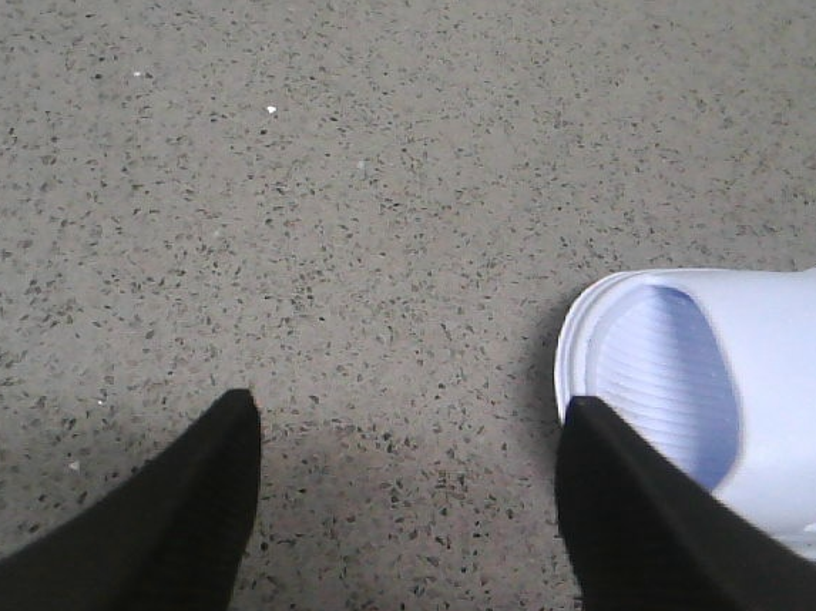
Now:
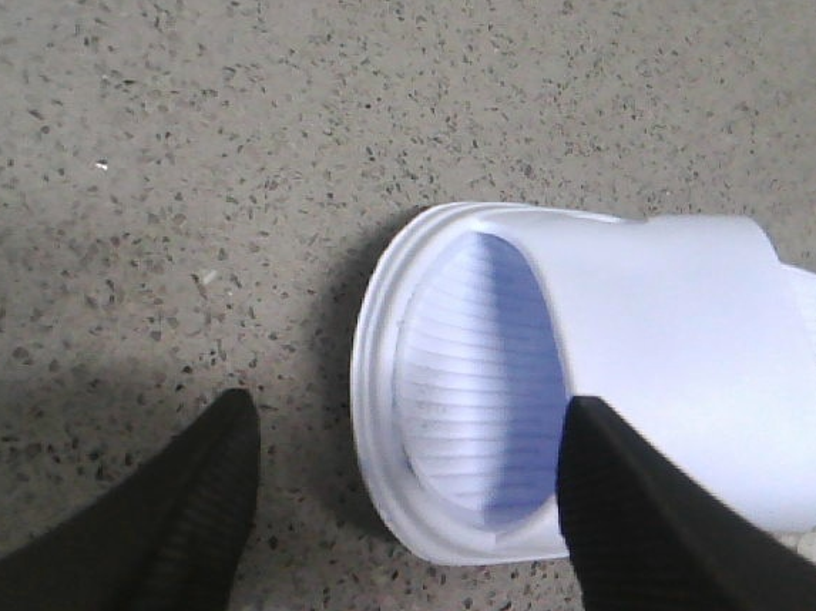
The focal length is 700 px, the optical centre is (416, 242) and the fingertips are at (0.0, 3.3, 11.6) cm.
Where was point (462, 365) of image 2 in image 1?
[648, 381]
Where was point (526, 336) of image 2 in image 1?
[702, 358]
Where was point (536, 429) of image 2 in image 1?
[721, 425]
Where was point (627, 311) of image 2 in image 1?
[787, 331]
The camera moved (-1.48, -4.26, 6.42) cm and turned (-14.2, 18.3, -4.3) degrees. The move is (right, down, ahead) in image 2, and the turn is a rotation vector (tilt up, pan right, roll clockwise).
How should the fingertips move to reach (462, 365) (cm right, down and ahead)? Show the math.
Match in image 1: (648, 381)
Lens distortion: small
Corrected for the turn = (648, 381) rotated by (14.2, -18.3, 4.3) degrees = (410, 210)
Disparity in y = 210 - 365 = -155 px
Pixels from centre = 210 - 242 = -32 px
Depth = (focal length * move down - pixels from centre * move ahead) / disparity = (700 * (-4.26) - (-32) * 6.42) / (-155) = (-2982 - (-205.44)) / (-155) = -2776.56 / (-155) = 17.9 cm
Right of the camera = (x - centre x) * depth / focal length = (462 - 416) * 17.9 / 700 = 1.2 cm
Down from the camera = (y - centre y) * depth / focal length = (365 - 242) * 17.9 / 700 = 3.1 cm
From the fingertips = (right, down, depth) - fingertips = (1.2, 3.1, 17.9) - (0.0, 3.3, 11.6) = (1.2, -0.2, 6.3) cm
Is that point where the fingertips would close? no
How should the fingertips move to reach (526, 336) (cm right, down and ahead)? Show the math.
Match in image 1: (702, 358)
Lens distortion: small
Corrected for the turn = (702, 358) rotated by (14.2, -18.3, 4.3) degrees = (459, 191)
Disparity in y = 191 - 336 = -145 px
Pixels from centre = 191 - 242 = -51 px
Depth = (focal length * move down - pixels from centre * move ahead) / disparity = (700 * (-4.26) - (-51) * 6.42) / (-145) = (-2982 - (-327.42)) / (-145) = -2654.58 / (-145) = 18.3 cm
Right of the camera = (x - centre x) * depth / focal length = (526 - 416) * 18.3 / 700 = 2.9 cm
Down from the camera = (y - centre y) * depth / focal length = (336 - 242) * 18.3 / 700 = 2.5 cm
From the fingertips = (right, down, depth) - fingertips = (2.9, 2.5, 18.3) - (0.0, 3.3, 11.6) = (2.9, -0.8, 6.7) cm
Is that point where the fingertips would close? no
